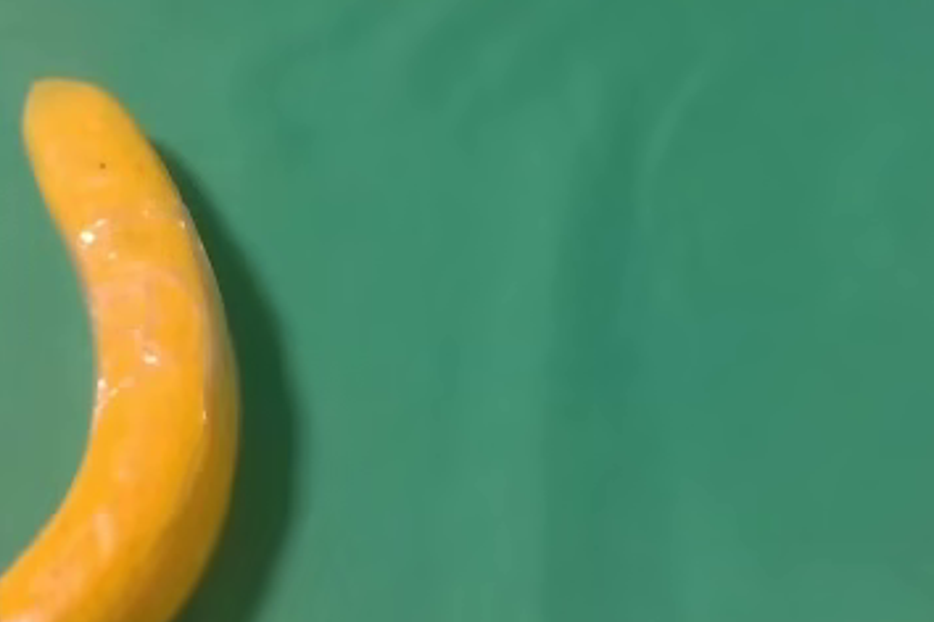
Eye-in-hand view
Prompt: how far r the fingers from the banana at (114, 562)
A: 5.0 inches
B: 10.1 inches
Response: B: 10.1 inches

